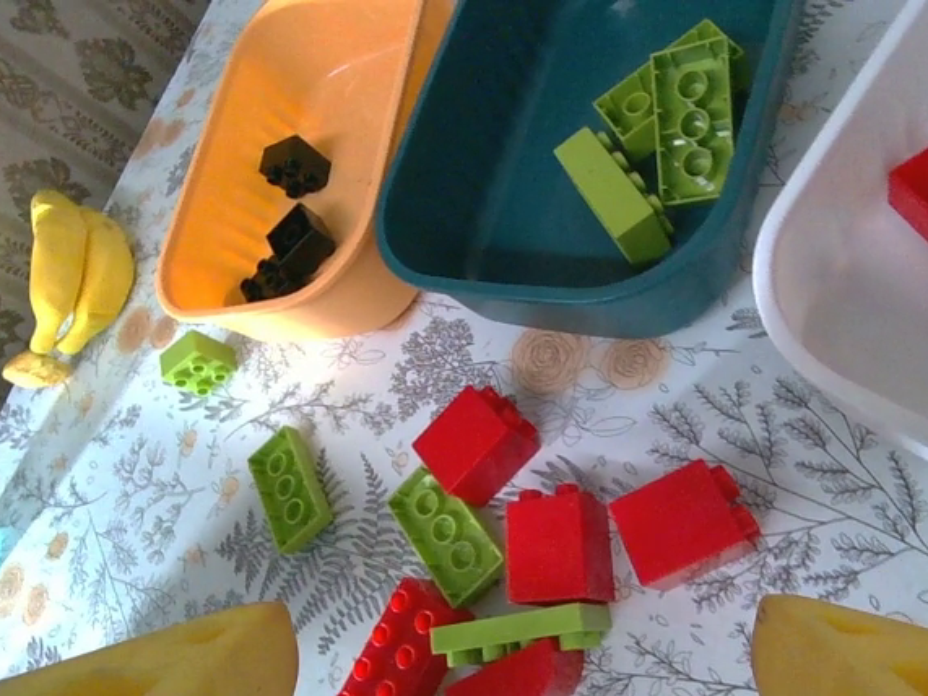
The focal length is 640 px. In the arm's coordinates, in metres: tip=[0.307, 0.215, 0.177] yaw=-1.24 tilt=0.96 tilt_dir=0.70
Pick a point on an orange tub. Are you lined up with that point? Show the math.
Orange tub: pixel (327, 301)
Where the gripper would land if it went straight down: (732, 657)
Error right in the picture ≈ -0.155 m
Error up in the picture ≈ 0.163 m
Picture right, in the arm's axes = (cos(yaw), sin(yaw)) = (cos(-1.24), sin(-1.24)) = (0.325, -0.946)
Picture up, in the arm's axes = (-sin(yaw), cos(yaw)) = (0.946, 0.325)
Move = error right × picture right + error up × picture up = -0.155 × (0.325, -0.946) + 0.163 × (0.946, 0.325) = (0.104, 0.200) m
New position = tip + move = (0.307, 0.215) + (0.104, 0.200) = (0.411, 0.415) m
Length of the move = √(0.104² + 0.200²) = 0.225 m
Lined up (within 0.02 m)? 0.225 ≥ 0.02, so no
